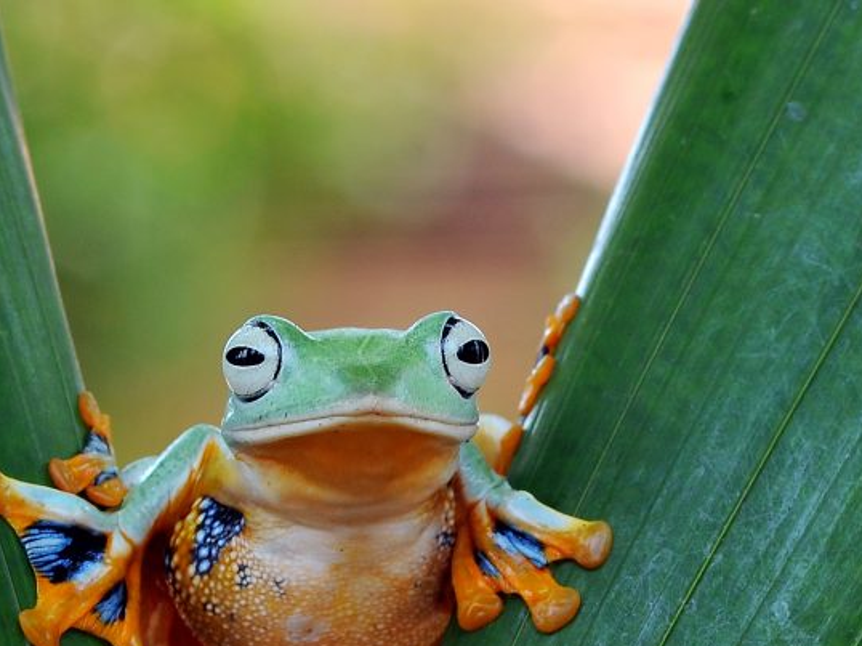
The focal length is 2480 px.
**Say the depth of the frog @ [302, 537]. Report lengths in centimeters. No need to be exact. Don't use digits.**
Twenty-one centimetres

